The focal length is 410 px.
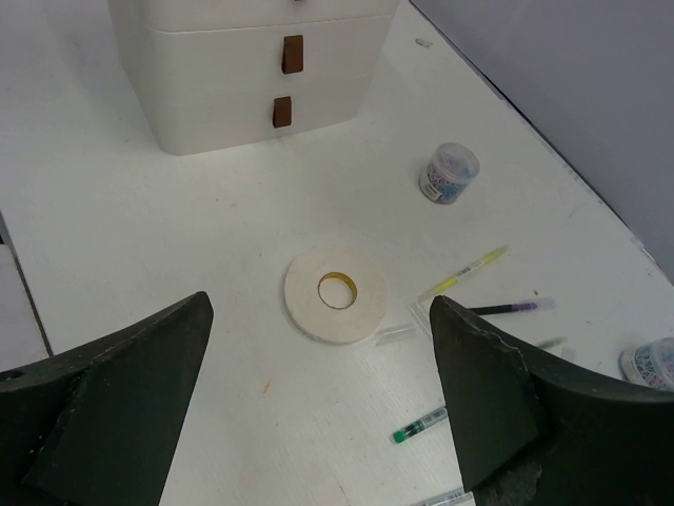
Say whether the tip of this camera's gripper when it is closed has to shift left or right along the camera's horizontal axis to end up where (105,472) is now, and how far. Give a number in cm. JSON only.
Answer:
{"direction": "left", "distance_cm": 4.1}

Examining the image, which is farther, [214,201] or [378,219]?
[378,219]

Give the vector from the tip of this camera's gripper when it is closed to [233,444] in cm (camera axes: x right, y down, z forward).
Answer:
(-8.1, 13.9, 19.5)

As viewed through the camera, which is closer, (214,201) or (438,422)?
(438,422)

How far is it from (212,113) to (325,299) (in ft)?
0.758

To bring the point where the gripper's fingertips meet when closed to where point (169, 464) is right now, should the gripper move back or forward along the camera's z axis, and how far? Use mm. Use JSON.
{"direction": "back", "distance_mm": 35}

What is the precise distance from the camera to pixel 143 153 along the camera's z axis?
1.509 ft

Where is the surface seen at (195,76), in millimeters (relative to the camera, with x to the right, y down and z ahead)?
(-135, -173, 388)

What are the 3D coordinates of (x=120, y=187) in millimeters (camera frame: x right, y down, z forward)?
(-229, -76, 433)

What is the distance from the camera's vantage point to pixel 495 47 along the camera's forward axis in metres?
0.711

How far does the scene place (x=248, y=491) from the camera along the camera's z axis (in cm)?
33.0

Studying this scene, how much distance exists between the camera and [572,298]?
516 mm

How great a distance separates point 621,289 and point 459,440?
1.811 feet

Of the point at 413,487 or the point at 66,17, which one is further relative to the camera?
the point at 66,17

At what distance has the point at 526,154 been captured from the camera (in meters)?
0.633

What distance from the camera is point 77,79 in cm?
48.7

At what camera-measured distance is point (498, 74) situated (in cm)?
72.6

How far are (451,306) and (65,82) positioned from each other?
54.7cm

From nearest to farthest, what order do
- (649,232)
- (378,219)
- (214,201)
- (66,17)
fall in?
1. (214,201)
2. (378,219)
3. (66,17)
4. (649,232)

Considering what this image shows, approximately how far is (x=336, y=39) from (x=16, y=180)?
355mm

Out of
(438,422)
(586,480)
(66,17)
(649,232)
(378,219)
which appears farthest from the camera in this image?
(649,232)

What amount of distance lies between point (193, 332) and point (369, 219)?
0.380 metres

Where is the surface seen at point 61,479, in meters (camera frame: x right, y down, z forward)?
(-0.048, 0.039, 0.072)

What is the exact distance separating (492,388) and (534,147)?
65.5 cm

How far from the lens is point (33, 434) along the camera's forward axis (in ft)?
0.207

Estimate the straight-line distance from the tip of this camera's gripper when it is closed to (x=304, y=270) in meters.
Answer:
0.285

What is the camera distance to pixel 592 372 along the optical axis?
8.2cm
